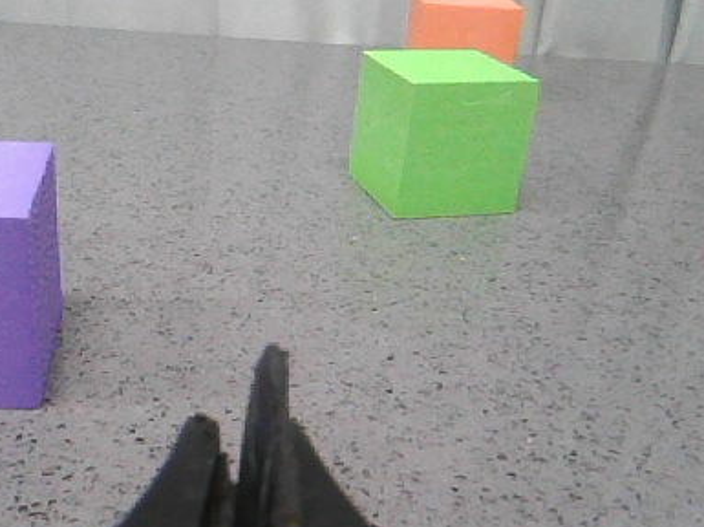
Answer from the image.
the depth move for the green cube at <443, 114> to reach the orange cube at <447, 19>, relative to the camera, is farther
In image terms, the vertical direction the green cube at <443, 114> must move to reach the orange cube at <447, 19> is up.
